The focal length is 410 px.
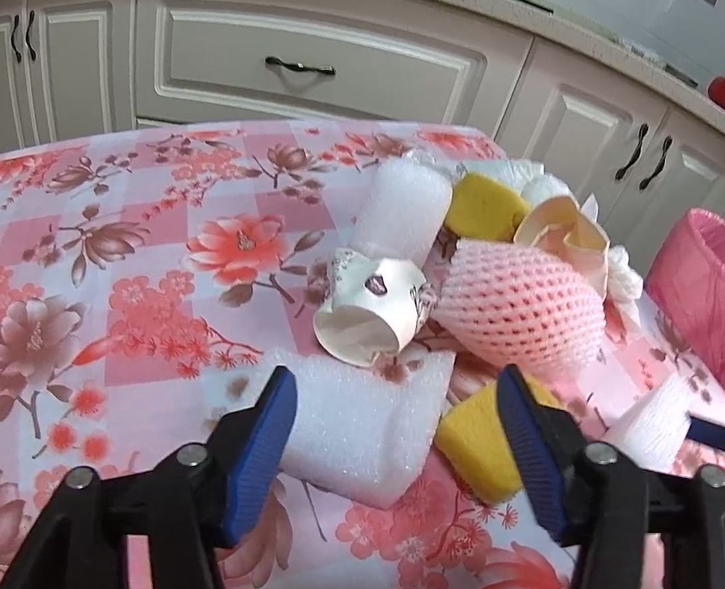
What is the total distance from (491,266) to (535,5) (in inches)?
23.37

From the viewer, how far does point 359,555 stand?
162 mm

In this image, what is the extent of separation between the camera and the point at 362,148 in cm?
42.6

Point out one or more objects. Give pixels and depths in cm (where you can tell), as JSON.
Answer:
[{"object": "floral-clothed counter", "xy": [33, 248]}, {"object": "white foam sheet", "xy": [360, 428], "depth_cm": 17.5}]

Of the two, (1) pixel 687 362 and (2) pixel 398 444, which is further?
(1) pixel 687 362

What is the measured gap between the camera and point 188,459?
0.077m

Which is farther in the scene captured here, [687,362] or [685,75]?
[685,75]

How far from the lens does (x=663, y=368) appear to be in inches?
10.97

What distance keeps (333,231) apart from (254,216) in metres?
0.064

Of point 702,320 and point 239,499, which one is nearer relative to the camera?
point 239,499

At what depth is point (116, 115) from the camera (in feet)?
2.440

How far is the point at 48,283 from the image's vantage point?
224mm

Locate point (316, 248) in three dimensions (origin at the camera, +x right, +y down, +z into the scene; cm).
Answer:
(-3.4, -3.4, 30.0)

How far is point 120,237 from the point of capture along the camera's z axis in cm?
26.8

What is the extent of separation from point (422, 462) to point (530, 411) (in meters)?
0.082

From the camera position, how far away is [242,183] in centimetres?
34.0

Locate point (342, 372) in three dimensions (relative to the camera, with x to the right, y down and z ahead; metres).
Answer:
(-0.010, 0.037, 0.194)

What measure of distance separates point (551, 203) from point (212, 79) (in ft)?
2.262
